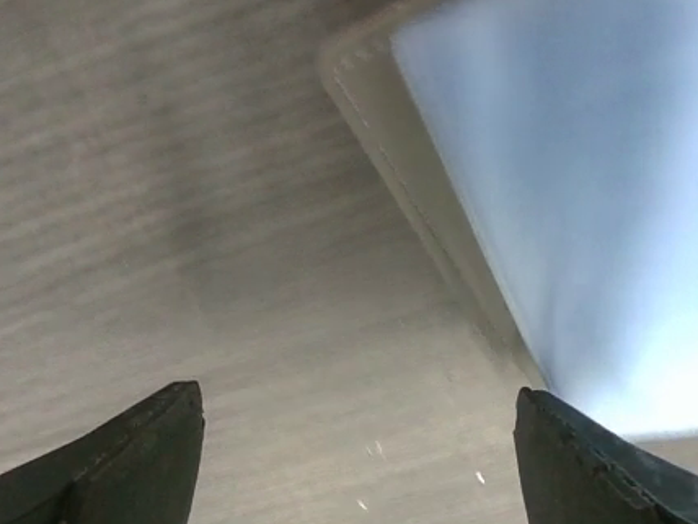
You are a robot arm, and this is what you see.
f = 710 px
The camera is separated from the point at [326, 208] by 15.1 cm.
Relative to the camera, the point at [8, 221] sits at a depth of 14.8 cm.
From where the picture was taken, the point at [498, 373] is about 17.9 cm away.
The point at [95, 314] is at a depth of 16.1 cm.
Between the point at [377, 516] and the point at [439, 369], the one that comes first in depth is the point at [439, 369].
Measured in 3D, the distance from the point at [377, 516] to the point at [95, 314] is 10.1 cm.
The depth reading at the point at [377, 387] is 17.8 cm.
